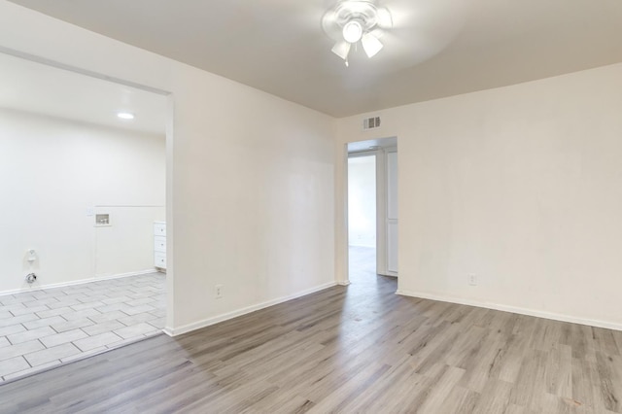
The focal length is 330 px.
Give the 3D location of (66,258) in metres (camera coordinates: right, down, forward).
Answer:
(-3.60, 0.77, 4.81)

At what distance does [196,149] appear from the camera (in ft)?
10.2

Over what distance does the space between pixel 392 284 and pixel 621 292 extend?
98.4 inches

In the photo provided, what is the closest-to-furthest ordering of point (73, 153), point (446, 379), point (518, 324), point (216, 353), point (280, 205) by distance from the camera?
point (446, 379), point (216, 353), point (518, 324), point (280, 205), point (73, 153)

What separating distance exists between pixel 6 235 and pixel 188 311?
10.6 ft

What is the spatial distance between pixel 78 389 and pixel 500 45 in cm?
390

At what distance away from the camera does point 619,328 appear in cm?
300

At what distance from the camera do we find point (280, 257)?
397 cm

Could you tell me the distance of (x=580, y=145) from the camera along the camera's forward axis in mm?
3188

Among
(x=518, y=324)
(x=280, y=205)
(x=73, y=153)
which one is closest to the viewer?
(x=518, y=324)

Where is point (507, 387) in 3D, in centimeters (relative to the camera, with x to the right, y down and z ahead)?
(125, 115, 208)

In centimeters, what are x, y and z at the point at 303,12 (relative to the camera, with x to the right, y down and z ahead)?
(-5, -129, 215)

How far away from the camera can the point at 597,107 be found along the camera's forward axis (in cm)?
312

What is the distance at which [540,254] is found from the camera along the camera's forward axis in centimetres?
338

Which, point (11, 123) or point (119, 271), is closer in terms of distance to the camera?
point (11, 123)

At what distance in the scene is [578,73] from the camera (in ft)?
10.5

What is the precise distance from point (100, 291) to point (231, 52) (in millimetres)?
3728

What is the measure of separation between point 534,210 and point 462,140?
1.08m

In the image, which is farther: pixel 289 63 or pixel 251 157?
pixel 251 157

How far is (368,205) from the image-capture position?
10.1 m

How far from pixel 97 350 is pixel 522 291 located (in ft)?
13.4

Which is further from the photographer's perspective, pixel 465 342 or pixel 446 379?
pixel 465 342

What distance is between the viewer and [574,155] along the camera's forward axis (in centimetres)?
322
